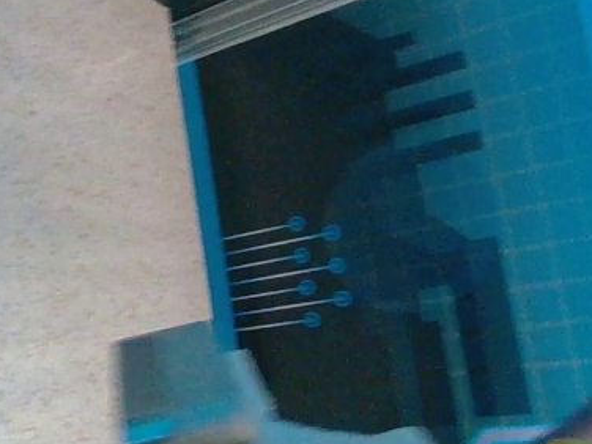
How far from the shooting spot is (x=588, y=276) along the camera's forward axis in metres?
0.60

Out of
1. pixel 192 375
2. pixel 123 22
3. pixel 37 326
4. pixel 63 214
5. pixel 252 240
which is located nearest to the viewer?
pixel 192 375

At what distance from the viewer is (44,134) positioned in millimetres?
472

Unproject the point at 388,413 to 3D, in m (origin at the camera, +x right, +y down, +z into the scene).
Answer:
(0.095, 0.201, 0.651)

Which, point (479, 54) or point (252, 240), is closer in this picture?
point (479, 54)

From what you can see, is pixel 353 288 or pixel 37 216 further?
pixel 353 288

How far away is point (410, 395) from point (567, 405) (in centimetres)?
14.3

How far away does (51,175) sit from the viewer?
0.47 m

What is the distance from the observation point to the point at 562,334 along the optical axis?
1.980 feet

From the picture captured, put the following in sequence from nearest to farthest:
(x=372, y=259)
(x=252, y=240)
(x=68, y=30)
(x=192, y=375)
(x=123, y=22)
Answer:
(x=192, y=375)
(x=68, y=30)
(x=123, y=22)
(x=372, y=259)
(x=252, y=240)

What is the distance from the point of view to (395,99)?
678 mm

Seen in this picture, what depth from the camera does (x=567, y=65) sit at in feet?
2.04

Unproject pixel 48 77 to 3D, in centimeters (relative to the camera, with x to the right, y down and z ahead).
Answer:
(-20.4, -11.9, 48.8)

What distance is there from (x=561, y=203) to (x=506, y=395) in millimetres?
191

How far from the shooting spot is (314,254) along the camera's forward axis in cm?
69.6

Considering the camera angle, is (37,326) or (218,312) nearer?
(37,326)

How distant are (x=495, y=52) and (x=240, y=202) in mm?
315

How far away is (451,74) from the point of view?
0.66m

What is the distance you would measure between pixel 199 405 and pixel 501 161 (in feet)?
1.90

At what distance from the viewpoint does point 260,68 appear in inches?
29.03

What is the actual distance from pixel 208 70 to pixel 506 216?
388 mm

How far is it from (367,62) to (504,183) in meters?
0.20

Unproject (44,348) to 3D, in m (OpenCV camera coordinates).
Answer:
(-0.182, 0.092, 0.423)
